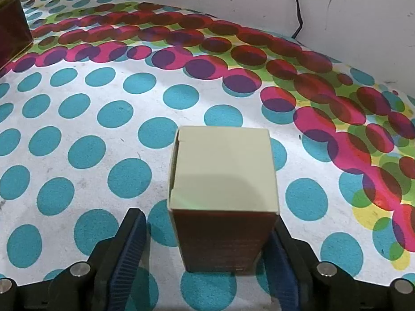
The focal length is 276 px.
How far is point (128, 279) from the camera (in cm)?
8.9
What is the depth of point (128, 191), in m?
0.14
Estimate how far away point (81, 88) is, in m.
0.19
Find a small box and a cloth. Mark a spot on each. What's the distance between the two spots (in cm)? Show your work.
Small box: at (224, 197), depth ≈ 6.8 cm
Cloth: at (69, 157), depth ≈ 15.1 cm
Difference across the image ≈ 8.5 cm
Depth difference = 15.1 - 6.8 = 8.3 cm
Straight-line distance = √(difference across the image² + depth difference²) = √(8.5² + 8.3²) = 11.9 cm
